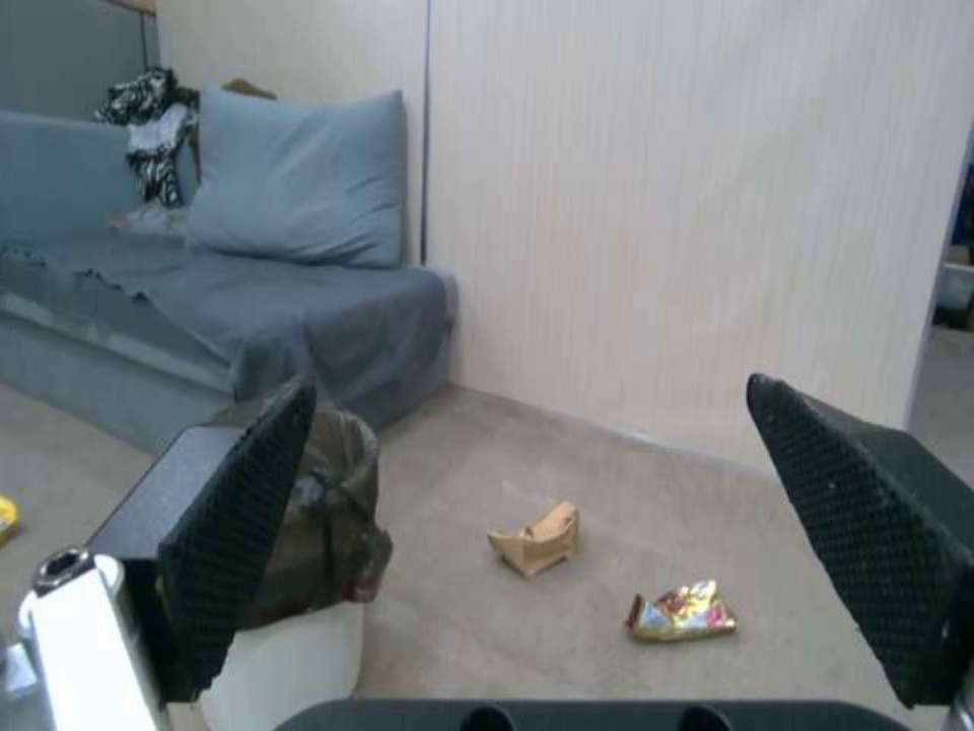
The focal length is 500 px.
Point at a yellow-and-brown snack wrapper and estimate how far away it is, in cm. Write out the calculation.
Location: (688, 612)
Opposite edges: (627, 624), (726, 604)
Span in pixels = sqrt((726 - 627)**2 + (624 - 604)**2) = 101 px
True span ~ 17.0 cm
Depth = focal length * true span / span in pixels = 500 * 17.0 / 101 = 84.2 cm
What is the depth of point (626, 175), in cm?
134.3
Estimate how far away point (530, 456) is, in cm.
131.1
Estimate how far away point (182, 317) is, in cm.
100.6
